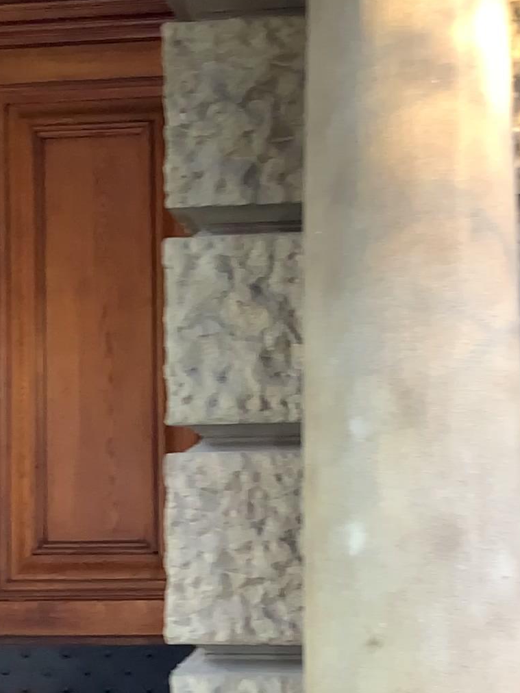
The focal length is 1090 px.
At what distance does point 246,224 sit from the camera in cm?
258

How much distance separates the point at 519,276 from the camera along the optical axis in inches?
97.1

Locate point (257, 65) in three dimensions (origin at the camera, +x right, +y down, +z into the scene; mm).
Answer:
(-6, -663, 2618)

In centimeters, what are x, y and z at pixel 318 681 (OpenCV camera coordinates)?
(10, 58, 185)

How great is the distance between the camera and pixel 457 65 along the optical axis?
6.30 ft

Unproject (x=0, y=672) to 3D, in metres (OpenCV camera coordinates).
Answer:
(-1.00, 1.25, 4.15)

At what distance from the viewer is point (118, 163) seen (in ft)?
14.3

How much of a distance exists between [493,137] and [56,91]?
2.85 m

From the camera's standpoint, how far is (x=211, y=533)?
2.49 metres

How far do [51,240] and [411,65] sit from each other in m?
2.69

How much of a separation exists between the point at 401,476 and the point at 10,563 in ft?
9.16

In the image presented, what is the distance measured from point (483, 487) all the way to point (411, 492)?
13cm

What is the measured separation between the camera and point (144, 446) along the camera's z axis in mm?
4211

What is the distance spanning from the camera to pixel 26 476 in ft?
14.0

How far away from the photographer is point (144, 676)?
407 cm

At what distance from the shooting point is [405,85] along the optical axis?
1896 millimetres
